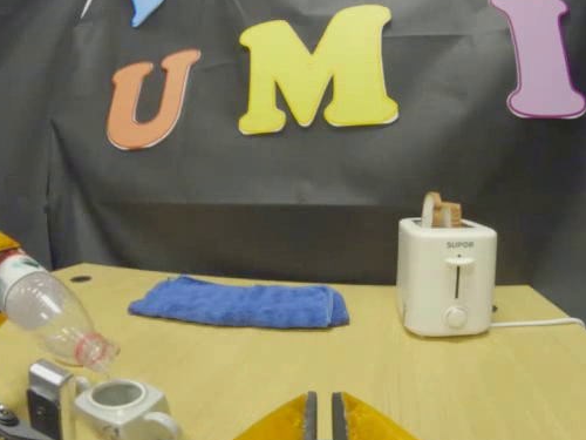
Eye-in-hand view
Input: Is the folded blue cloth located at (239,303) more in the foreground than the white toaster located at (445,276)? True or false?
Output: False
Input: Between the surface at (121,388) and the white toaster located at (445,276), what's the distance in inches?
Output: 15.6 inches
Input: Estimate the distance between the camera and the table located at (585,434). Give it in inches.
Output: 7.4 inches
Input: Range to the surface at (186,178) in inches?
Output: 34.5 inches
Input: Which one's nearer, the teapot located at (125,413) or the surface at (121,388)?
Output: The teapot located at (125,413)
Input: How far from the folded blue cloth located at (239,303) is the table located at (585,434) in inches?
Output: 20.9 inches
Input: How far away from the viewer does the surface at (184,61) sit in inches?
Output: 35.8 inches
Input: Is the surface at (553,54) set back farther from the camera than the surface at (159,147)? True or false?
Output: False
